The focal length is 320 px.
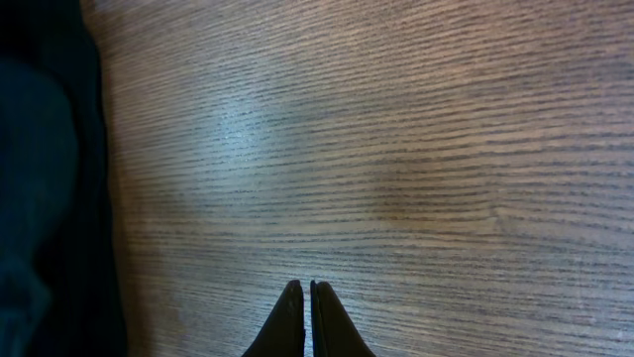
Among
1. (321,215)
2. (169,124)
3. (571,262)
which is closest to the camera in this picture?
(571,262)

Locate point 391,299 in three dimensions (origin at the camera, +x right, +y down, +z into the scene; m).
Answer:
(0.029, 0.046, 0.120)

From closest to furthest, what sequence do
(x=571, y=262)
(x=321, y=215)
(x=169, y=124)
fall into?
(x=571, y=262) < (x=321, y=215) < (x=169, y=124)

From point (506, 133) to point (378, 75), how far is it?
0.045m

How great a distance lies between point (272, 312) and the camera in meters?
0.071

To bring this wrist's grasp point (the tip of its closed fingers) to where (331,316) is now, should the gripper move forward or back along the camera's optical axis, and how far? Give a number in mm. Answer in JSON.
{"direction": "back", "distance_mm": 26}

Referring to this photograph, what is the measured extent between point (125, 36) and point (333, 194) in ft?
0.438

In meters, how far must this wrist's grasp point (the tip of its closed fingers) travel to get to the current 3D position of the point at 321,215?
0.039

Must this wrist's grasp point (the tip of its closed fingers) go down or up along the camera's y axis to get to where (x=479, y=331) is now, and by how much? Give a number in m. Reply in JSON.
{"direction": "down", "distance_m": 0.018}

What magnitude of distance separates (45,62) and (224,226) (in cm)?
13.2

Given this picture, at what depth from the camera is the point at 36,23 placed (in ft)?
0.551

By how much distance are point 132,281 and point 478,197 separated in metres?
0.180

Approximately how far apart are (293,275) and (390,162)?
0.063 m

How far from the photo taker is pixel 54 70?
16.9 centimetres

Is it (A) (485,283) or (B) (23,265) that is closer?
(A) (485,283)

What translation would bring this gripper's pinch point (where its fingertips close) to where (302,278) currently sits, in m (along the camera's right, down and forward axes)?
(-0.005, 0.007, 0.040)

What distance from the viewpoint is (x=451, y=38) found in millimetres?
103

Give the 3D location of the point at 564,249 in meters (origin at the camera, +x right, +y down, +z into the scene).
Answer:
(0.076, 0.022, 0.097)

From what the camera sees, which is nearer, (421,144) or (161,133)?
(421,144)

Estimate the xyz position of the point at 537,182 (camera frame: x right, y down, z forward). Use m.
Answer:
(0.069, 0.002, 0.098)

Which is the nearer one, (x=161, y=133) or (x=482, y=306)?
(x=482, y=306)

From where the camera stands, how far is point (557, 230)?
97 millimetres

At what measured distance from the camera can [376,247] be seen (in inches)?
4.74

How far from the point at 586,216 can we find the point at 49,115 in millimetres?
237

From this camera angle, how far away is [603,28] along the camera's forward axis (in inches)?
3.46

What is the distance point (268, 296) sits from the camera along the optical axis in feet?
0.468

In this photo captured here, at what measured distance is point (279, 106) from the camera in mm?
130
